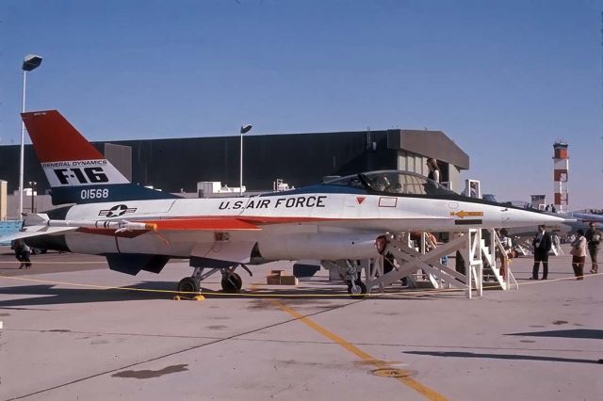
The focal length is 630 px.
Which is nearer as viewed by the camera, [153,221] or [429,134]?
[153,221]

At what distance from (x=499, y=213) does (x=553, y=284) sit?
5537 mm

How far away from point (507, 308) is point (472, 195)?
19.5ft

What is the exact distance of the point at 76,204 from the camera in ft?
54.7

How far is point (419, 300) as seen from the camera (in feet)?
46.3

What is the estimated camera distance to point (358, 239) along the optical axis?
13.9 meters

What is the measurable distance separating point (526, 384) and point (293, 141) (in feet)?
171

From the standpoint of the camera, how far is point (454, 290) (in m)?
16.4

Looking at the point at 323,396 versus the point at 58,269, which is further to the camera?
the point at 58,269

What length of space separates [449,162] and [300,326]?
53081mm

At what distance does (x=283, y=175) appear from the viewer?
192 ft

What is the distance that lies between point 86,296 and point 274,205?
18.2ft

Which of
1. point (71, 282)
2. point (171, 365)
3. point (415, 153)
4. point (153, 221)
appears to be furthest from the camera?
point (415, 153)

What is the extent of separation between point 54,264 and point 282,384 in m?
25.4

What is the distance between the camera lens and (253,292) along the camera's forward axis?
655 inches

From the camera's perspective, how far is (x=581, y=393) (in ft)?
20.4

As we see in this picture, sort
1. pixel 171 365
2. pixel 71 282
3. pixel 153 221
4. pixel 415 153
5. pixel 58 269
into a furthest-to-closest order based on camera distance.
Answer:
pixel 415 153 → pixel 58 269 → pixel 71 282 → pixel 153 221 → pixel 171 365

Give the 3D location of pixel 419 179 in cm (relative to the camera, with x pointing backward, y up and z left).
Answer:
(-1438, 49, -272)

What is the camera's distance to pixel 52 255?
40.2 meters

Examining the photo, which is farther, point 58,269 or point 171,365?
point 58,269

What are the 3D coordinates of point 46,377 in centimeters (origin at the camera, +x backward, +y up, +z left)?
(-721, -204, 293)

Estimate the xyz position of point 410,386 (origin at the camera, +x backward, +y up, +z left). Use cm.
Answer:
(-658, -196, -114)

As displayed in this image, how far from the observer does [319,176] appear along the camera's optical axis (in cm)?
5678
